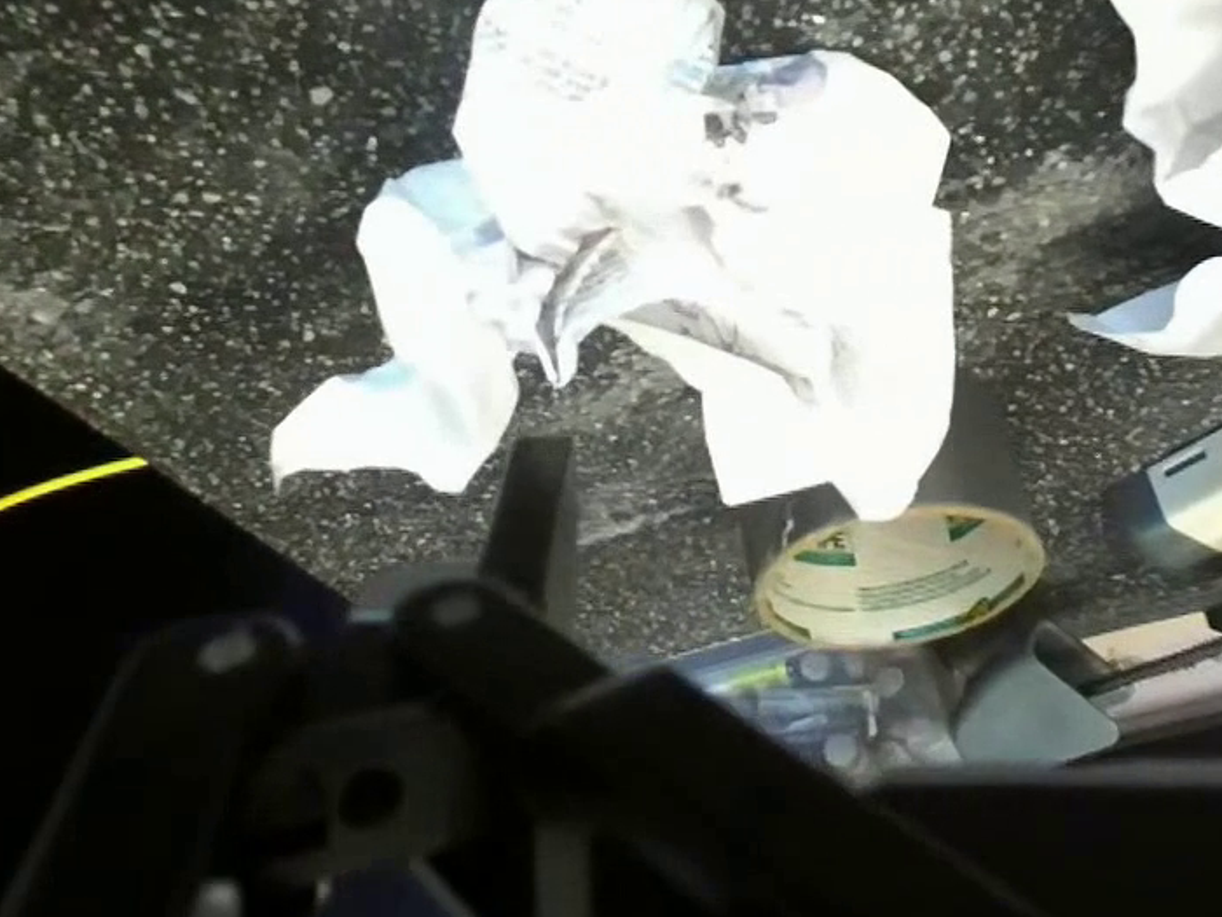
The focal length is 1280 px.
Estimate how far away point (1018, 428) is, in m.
0.391
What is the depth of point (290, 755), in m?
0.106
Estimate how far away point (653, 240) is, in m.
0.253
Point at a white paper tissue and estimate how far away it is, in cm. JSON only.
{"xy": [678, 203], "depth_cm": 25.5}
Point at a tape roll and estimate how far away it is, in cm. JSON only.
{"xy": [894, 582], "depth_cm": 36.0}
